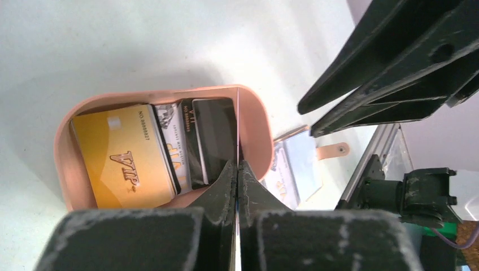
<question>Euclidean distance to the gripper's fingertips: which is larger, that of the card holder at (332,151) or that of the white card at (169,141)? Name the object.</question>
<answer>The card holder</answer>
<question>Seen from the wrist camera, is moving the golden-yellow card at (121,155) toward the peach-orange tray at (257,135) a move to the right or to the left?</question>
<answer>Right</answer>
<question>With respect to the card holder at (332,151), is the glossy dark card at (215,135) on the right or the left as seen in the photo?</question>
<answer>Left</answer>
